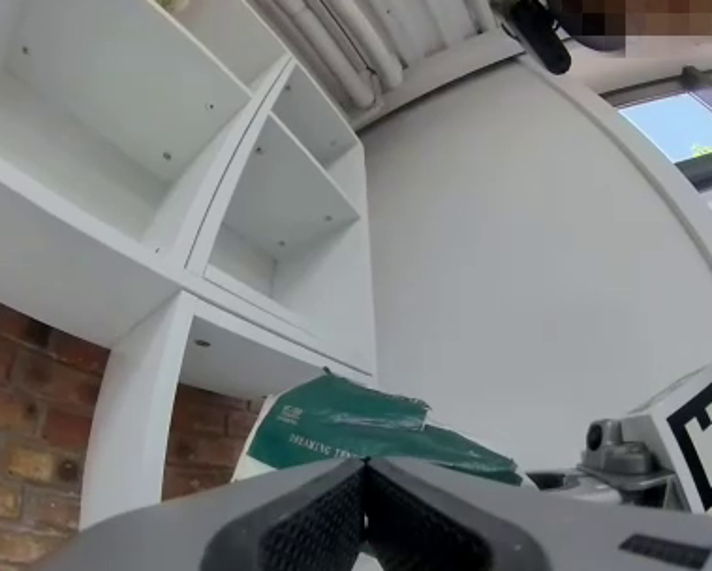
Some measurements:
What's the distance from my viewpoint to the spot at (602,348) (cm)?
About 50.8 cm.

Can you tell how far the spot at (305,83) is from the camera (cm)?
63.4 cm or so.

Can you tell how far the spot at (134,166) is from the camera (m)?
About 0.440 m.

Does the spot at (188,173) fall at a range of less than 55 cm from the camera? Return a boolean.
true

